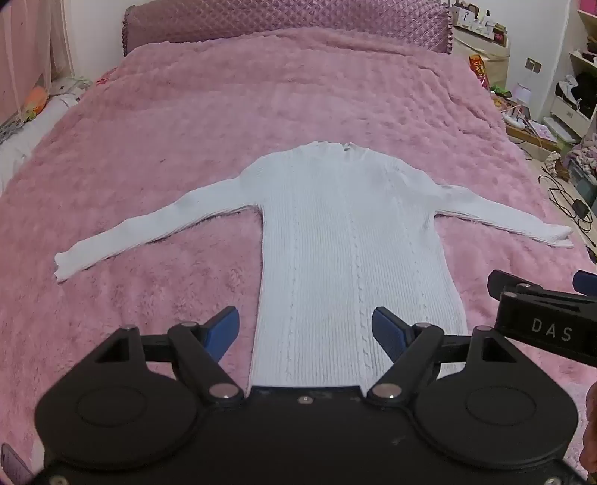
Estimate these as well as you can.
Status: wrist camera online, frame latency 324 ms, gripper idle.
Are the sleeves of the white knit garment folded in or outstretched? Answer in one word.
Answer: Outstretched
Does the camera see the headboard @ column 282, row 23 at a greater distance than the pink plush bedspread @ column 186, row 130?
Answer: yes
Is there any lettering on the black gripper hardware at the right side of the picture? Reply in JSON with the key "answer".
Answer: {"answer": "yes"}
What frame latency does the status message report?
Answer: 324 ms
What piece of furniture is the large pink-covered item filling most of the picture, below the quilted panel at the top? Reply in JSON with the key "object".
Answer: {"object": "bed"}
What is the distance between pixel column 170, row 230 and the pink plush bedspread @ column 186, row 130, measured point to point?
Answer: 44.4 cm
Estimate the distance between the camera and pixel column 73, row 278.
Answer: 39.2 cm
